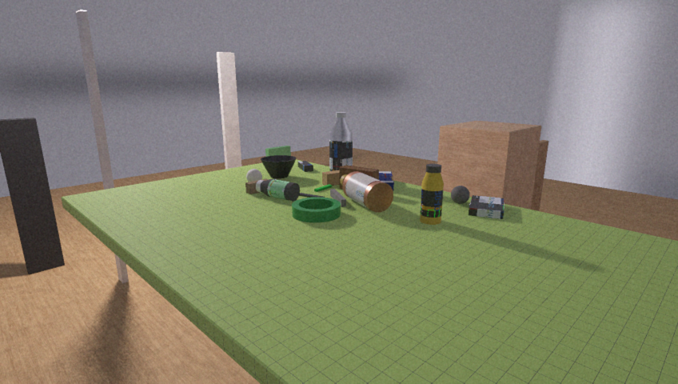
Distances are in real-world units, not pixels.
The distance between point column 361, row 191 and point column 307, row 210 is 13.6 centimetres.
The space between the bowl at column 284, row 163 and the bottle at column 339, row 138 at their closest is 9.9 centimetres.
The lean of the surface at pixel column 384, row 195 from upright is 0°.
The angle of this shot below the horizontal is 16°.
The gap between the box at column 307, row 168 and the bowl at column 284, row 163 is 5.3 centimetres.
